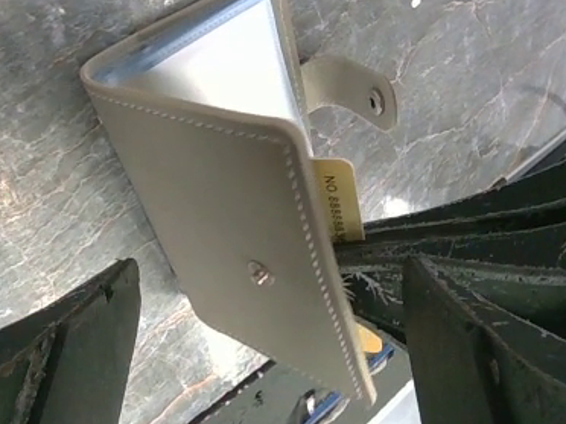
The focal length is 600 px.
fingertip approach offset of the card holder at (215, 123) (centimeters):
1.4
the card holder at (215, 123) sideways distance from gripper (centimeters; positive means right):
-1.1
